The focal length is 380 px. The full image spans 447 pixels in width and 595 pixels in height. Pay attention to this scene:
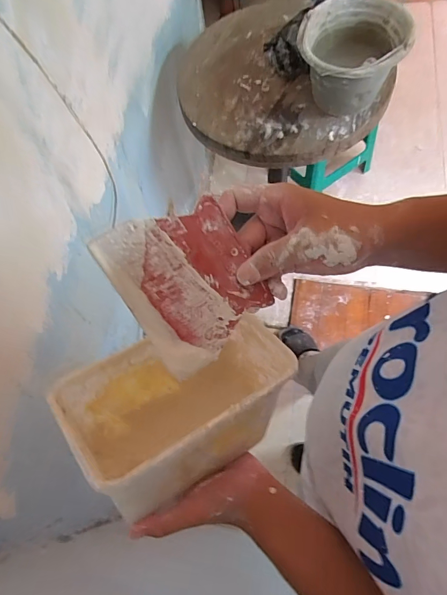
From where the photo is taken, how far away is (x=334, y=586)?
0.329 meters

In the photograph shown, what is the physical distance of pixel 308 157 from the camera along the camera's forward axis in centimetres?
100.1

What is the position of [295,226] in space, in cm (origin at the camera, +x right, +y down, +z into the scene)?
(5.6, -5.5, 30.0)

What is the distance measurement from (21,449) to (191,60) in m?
1.426

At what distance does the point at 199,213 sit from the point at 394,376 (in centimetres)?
20.3

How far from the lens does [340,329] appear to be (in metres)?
1.521

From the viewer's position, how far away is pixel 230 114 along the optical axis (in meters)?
1.071

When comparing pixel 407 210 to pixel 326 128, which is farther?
pixel 326 128

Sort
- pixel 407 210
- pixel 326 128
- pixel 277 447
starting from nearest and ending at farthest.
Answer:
pixel 407 210, pixel 326 128, pixel 277 447

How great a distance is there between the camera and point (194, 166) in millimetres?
1899

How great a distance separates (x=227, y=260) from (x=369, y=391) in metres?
0.168

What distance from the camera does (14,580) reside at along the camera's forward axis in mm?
552

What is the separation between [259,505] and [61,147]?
0.721 metres

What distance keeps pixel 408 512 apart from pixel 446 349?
108mm

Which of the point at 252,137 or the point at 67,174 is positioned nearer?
the point at 67,174

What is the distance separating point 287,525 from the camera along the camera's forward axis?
355 millimetres

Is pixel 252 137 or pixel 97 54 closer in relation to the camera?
pixel 97 54

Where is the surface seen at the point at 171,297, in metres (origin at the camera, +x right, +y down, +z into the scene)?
(-0.040, 0.000, 0.292)

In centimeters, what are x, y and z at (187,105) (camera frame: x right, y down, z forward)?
(-10.2, -53.7, 109.6)

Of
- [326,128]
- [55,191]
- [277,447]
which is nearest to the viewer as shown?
[55,191]

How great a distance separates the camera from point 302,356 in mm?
1408

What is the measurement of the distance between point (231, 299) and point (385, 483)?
0.589ft

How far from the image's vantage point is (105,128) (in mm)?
907
